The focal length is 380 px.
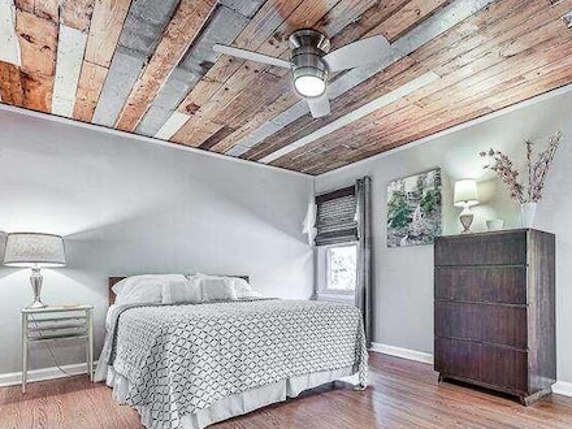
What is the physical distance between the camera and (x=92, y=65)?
3.02m

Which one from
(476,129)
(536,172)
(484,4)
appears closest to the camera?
(484,4)

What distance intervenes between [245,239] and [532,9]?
148 inches

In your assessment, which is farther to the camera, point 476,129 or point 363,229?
point 363,229

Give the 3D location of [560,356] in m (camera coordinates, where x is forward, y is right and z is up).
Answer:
(2.95, 2.31, -1.20)

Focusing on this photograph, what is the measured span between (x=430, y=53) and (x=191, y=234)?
3.19m

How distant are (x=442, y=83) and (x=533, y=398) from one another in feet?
8.54

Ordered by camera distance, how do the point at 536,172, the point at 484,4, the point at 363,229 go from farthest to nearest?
the point at 363,229 > the point at 536,172 > the point at 484,4

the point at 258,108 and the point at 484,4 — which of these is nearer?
the point at 484,4

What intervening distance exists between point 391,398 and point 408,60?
8.56 ft

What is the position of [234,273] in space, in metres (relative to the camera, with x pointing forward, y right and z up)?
(4.89, -0.65, -0.78)

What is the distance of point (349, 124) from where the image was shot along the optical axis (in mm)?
3910

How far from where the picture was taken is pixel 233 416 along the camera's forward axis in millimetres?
2572

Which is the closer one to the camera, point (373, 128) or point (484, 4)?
point (484, 4)

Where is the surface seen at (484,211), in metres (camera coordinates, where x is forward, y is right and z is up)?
(3.66, 1.98, 0.02)

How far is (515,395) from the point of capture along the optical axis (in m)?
2.81

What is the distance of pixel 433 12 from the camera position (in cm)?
228

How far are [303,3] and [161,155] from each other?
2.80 metres

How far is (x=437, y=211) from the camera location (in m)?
4.08

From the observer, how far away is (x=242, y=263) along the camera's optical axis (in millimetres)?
4973

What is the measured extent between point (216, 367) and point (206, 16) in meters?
2.18

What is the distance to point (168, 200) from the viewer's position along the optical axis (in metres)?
4.49

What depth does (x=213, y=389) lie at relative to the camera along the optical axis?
2.39 meters
